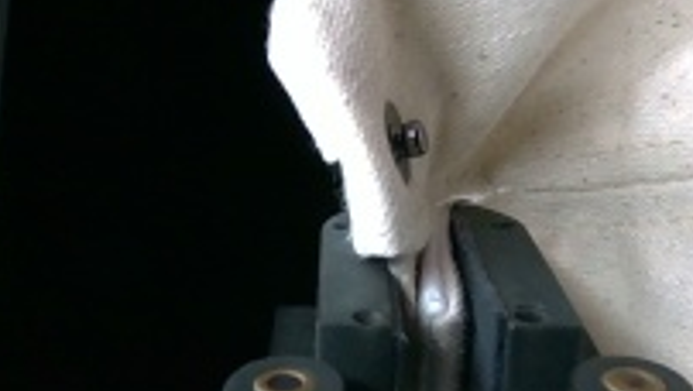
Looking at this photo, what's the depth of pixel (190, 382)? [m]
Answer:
1.148 m
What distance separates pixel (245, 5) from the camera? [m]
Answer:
1.117 m
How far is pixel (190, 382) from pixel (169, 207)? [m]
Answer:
0.276 m
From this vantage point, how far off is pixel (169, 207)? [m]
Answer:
1.105 m
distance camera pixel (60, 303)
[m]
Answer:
1.060 m
